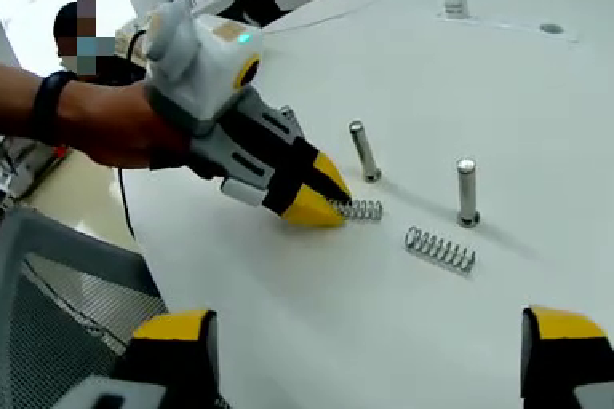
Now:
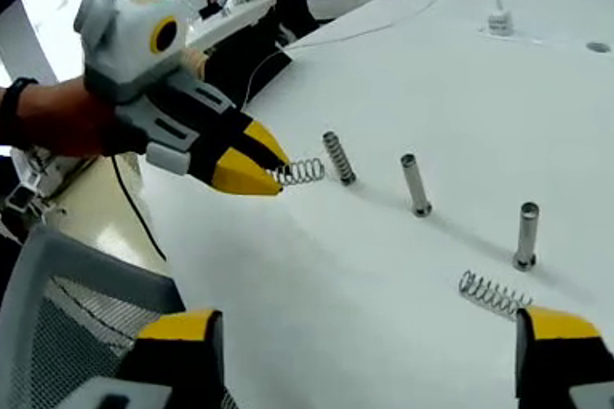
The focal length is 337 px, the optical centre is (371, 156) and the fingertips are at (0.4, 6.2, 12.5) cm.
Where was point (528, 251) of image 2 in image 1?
[471, 209]
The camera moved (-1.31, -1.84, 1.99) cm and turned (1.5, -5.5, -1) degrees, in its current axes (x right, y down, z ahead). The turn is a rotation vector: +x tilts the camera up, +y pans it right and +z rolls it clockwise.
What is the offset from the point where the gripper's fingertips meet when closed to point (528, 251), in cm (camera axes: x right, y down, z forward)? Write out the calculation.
In image 1: (471, 209)
Lens distortion: too large to triangulate
Estimated depth ~ 19.8 cm
Right of the camera ~ 10.3 cm
Down from the camera ~ 6.3 cm
Offset = (right, down, depth) - fingertips = (10.3, 6.3, 19.8) - (0.4, 6.2, 12.5) = (9.9, 0.1, 7.3) cm
Between the fingers? no
